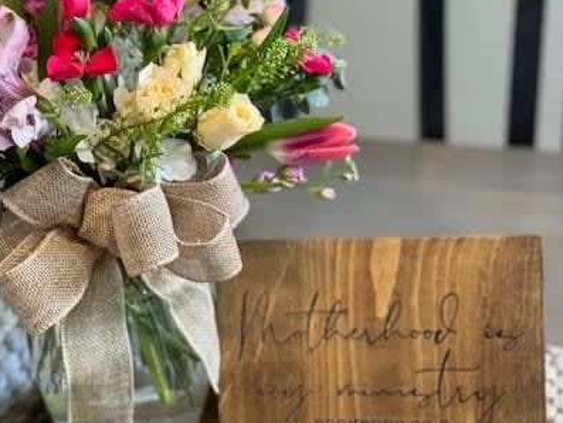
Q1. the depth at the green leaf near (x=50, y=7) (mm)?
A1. 922 millimeters.

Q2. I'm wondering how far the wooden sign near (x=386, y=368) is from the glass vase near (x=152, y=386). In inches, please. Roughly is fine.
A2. 6 inches.

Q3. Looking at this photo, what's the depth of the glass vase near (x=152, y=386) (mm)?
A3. 1032 millimeters.

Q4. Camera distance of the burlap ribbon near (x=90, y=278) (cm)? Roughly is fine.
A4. 98 centimeters.

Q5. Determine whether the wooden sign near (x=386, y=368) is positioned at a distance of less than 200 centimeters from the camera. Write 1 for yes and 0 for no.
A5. 1

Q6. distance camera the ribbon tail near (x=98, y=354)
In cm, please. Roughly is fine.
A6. 99 centimeters.

